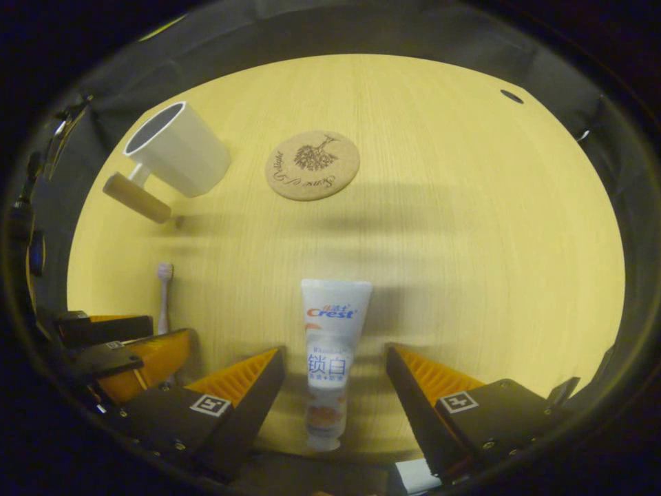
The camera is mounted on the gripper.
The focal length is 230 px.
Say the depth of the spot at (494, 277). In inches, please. 5.8 in.
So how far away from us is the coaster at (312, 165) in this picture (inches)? 7.5 in.
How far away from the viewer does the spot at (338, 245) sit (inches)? 6.7 in.
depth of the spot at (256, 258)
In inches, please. 6.9 in.
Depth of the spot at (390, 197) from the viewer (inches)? 7.0 in.
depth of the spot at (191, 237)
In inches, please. 7.5 in.
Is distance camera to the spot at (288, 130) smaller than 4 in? No.
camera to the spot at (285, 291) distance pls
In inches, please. 6.6 in.
